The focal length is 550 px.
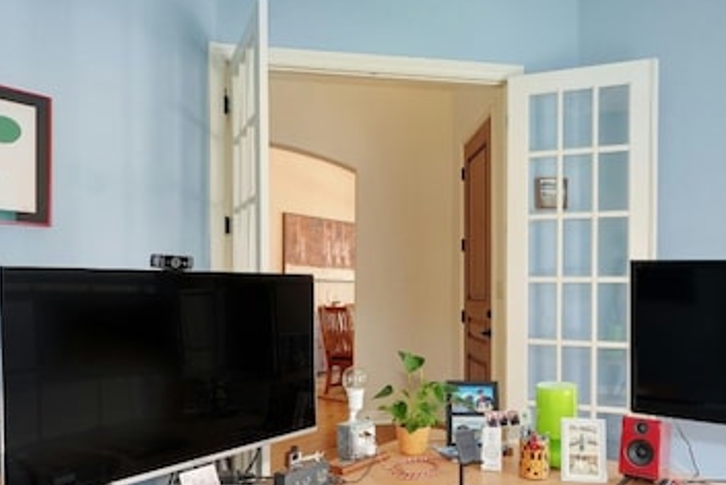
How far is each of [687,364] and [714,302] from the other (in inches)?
6.8

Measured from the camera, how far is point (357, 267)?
4.65 metres

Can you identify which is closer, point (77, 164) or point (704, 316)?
point (704, 316)

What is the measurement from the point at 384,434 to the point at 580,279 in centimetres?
212

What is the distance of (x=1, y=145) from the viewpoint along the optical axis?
193 centimetres

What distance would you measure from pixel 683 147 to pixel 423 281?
242 centimetres

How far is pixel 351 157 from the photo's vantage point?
463cm

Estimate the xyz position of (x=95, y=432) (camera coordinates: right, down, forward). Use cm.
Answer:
(-45, 33, 100)

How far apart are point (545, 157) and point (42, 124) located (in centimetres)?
209

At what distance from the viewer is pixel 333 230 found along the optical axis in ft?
23.5

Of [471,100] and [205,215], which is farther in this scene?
[471,100]

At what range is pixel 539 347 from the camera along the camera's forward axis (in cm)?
267

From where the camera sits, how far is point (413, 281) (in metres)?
4.58

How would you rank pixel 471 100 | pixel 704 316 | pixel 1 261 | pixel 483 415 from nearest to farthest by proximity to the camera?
pixel 704 316 < pixel 483 415 < pixel 1 261 < pixel 471 100

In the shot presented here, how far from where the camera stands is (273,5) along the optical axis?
2.58 metres

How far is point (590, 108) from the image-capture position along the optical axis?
2633mm

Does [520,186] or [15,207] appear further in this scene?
[520,186]

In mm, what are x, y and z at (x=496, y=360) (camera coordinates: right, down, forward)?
(765, 671, 2970)

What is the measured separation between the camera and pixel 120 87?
7.34ft

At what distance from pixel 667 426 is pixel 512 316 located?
1342mm

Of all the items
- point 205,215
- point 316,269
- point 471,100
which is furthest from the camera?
point 316,269

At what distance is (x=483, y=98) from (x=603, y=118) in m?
1.18

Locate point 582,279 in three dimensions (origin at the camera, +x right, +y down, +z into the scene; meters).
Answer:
(1.10, 0.19, 2.59)
